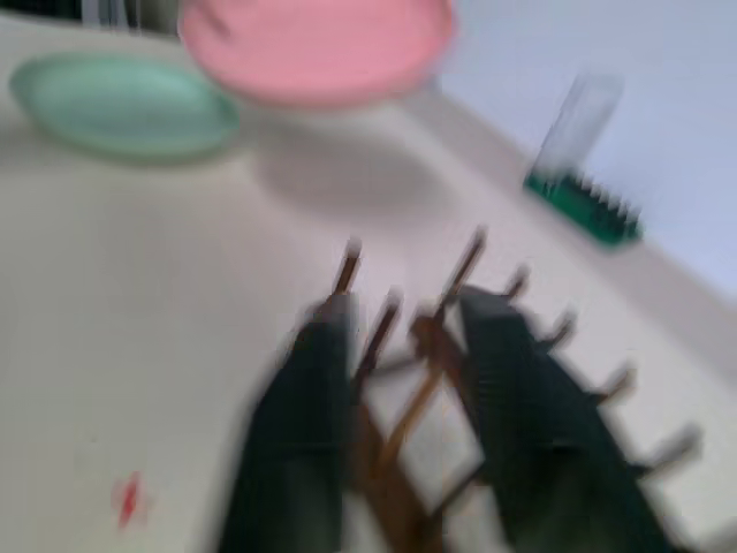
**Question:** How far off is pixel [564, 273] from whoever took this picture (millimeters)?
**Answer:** About 473mm

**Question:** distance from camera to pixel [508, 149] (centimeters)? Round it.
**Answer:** About 72cm

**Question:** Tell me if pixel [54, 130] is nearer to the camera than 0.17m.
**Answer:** No

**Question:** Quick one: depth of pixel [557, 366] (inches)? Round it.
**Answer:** About 3in

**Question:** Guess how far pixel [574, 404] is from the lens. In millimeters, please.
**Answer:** About 66mm

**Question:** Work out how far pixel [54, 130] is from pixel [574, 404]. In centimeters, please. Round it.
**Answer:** About 47cm

